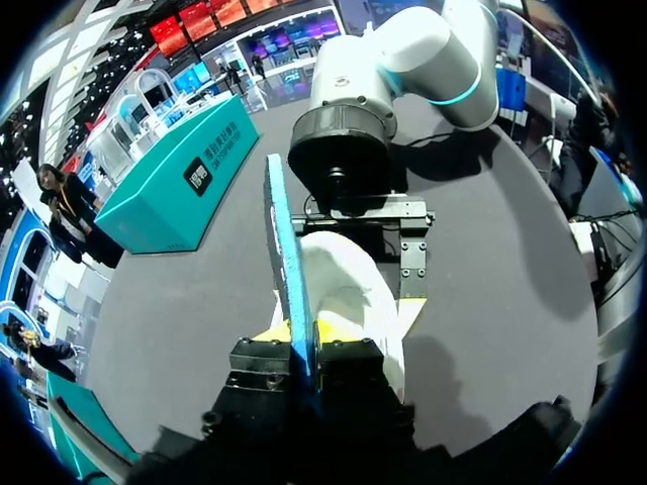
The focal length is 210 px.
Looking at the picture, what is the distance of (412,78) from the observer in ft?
0.529

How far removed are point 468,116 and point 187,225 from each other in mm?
428

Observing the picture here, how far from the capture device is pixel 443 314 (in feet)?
0.545

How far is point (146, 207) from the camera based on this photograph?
0.228 metres

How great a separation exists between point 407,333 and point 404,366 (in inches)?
1.19

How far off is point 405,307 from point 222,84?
6099mm

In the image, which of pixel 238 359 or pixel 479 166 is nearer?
pixel 238 359

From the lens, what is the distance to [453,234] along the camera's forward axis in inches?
8.17

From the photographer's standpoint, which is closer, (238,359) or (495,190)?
(238,359)

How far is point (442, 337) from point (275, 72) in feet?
19.833

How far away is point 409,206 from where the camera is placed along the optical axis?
0.146 metres

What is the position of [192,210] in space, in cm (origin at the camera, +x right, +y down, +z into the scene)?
(-20.2, -5.1, 30.7)

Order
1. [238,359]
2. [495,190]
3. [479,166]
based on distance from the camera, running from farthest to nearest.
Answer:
[479,166], [495,190], [238,359]

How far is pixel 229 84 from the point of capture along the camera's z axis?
13.341 ft

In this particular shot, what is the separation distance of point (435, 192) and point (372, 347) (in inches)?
9.53

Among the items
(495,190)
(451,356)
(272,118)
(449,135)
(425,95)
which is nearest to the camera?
(451,356)

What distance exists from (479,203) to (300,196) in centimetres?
25.7

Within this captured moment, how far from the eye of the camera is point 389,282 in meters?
0.203

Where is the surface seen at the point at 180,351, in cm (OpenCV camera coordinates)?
(-18.1, 14.6, 21.6)

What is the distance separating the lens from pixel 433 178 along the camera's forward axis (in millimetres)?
264

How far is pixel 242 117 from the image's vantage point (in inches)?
16.90

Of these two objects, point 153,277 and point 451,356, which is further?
point 153,277

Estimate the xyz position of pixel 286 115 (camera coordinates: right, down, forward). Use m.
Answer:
(-0.090, -0.384, 0.566)
